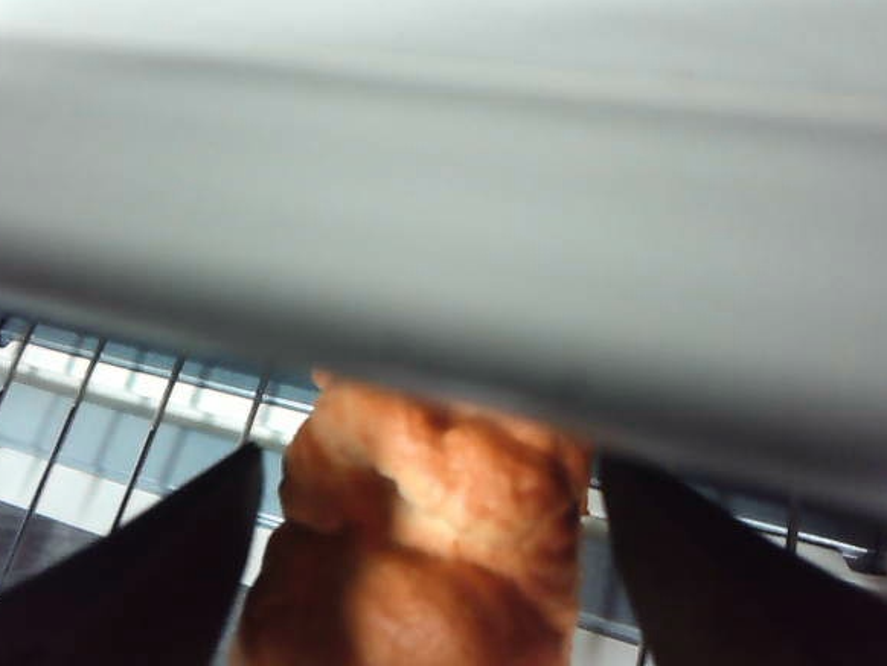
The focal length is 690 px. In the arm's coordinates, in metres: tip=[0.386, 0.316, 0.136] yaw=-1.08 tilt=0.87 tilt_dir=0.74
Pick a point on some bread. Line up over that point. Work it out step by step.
Bread: pixel (424, 544)
Spot straight below the gripper: (433, 463)
Error right in the image ≈ 0.004 m
Error up in the image ≈ -0.017 m
Image right, in the arm's axes = (cos(yaw), sin(yaw)) = (cos(-1.08), sin(-1.08)) = (0.471, -0.882)
Image up, in the arm's axes = (-sin(yaw), cos(yaw)) = (0.882, 0.471)
Move = error right × image right + error up × image up = 0.004 × (0.471, -0.882) + (-0.017) × (0.882, 0.471) = (-0.013, -0.012) m
Goal = tip + move = (0.386, 0.316) + (-0.013, -0.012) = (0.373, 0.304) m
Distance to move = √((-0.013)² + (-0.012)²) = 0.018 m
Lined up to begin with (within 0.02 m)? 0.018 < 0.02, so yes
